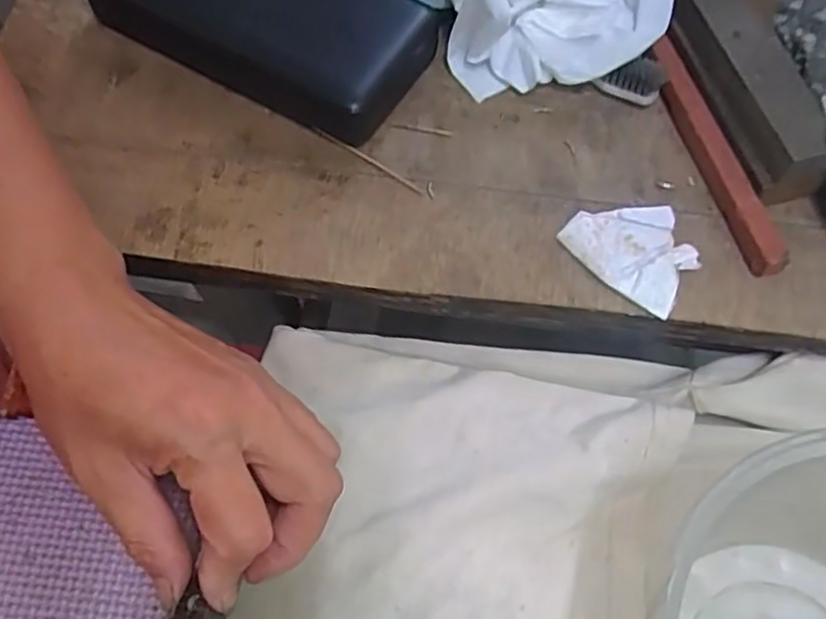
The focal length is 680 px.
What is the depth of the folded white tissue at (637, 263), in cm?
27.9
